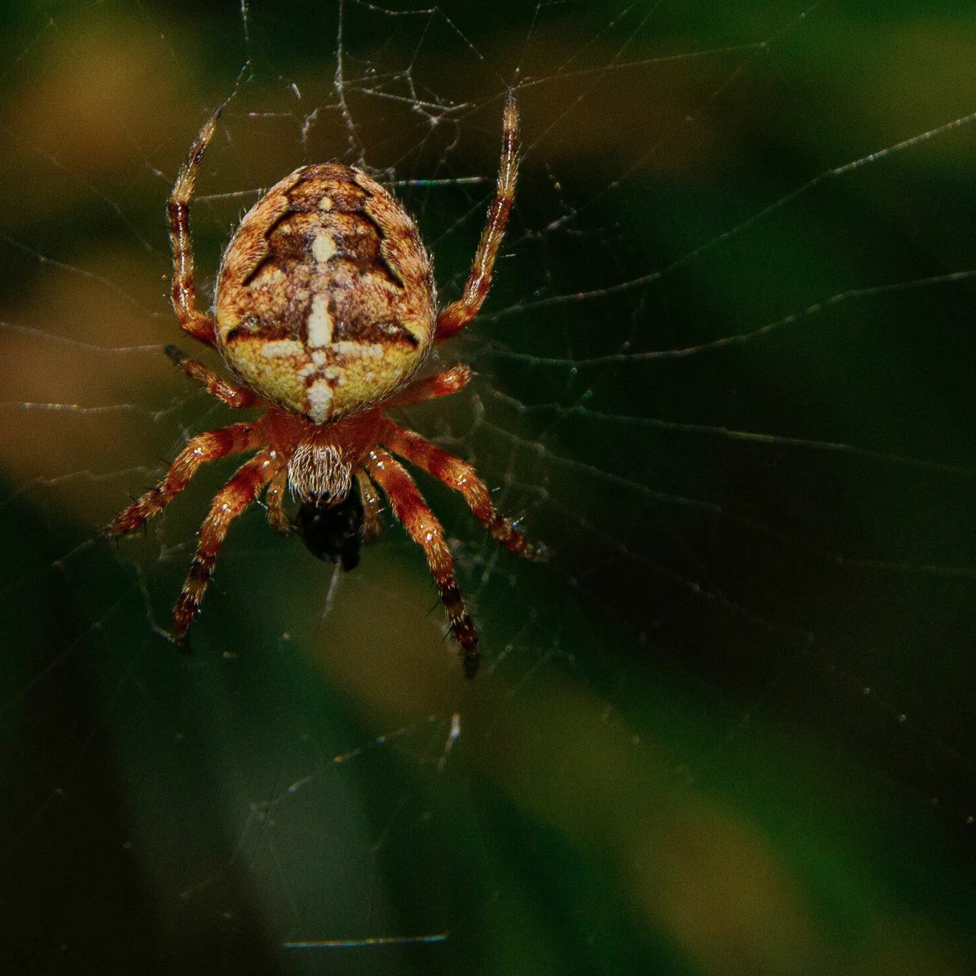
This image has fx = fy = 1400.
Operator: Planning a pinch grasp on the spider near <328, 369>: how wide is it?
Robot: 1.5 centimetres.
